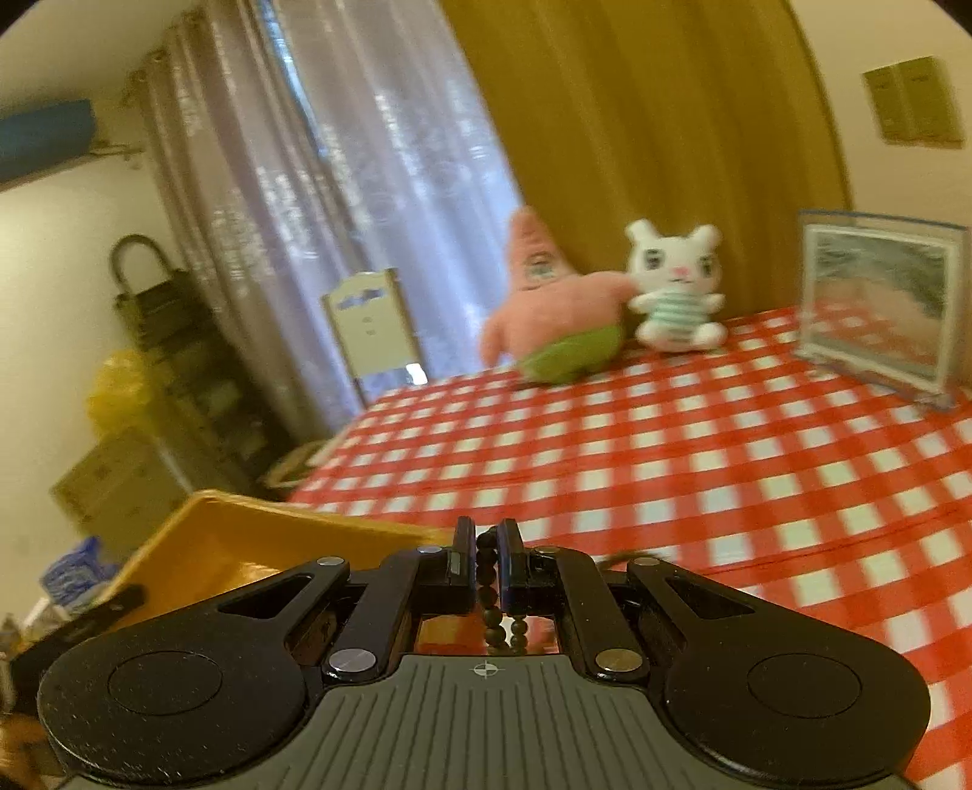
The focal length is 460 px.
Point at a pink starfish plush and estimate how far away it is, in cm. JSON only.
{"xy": [558, 322], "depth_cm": 56.5}
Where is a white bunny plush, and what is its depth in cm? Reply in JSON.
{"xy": [676, 270], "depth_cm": 52.4}
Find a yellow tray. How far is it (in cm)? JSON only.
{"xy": [220, 541], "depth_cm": 39.4}
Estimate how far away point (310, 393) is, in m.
2.06
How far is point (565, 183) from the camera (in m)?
0.58
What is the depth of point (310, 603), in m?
0.07
